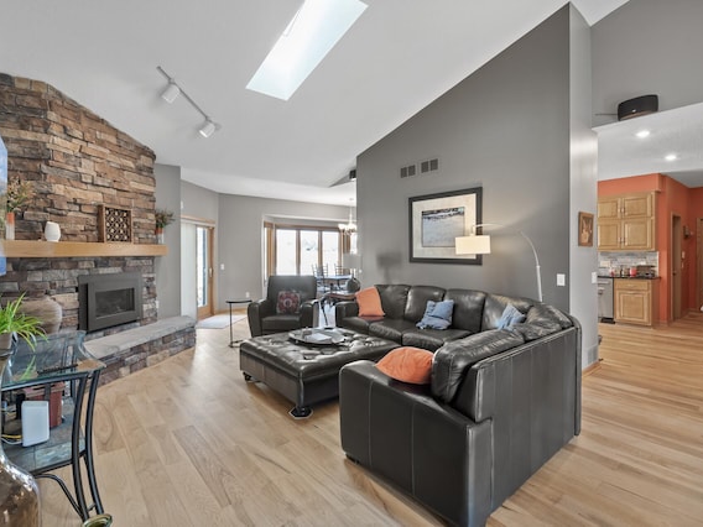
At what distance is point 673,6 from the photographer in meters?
4.02

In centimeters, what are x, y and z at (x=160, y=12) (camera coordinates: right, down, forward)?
(-148, -194, 284)

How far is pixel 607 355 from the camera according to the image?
492 centimetres

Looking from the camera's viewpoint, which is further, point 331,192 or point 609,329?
point 331,192

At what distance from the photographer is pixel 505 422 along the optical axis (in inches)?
77.5

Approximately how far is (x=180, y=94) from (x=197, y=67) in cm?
54

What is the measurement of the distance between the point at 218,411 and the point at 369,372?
1684 millimetres

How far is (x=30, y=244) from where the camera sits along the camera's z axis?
3.30 meters

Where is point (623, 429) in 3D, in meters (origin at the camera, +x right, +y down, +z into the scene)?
(2.10, 1.29, 2.92)

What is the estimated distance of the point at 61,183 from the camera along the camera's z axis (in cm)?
380

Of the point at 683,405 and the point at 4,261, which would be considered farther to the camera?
the point at 683,405

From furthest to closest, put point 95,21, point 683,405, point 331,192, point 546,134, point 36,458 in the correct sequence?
1. point 331,192
2. point 546,134
3. point 683,405
4. point 95,21
5. point 36,458

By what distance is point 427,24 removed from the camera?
3709 millimetres

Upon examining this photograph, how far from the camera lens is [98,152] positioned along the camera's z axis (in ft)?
13.9

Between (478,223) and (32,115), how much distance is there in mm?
4986

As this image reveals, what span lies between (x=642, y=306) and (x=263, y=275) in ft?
25.3

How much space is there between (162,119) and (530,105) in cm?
426

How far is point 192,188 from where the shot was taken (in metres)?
7.27

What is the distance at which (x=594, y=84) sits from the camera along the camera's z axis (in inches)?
174

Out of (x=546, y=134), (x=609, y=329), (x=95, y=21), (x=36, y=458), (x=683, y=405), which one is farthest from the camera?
(x=609, y=329)

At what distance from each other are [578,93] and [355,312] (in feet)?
12.0

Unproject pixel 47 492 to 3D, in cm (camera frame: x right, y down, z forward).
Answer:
(-177, 133, 212)
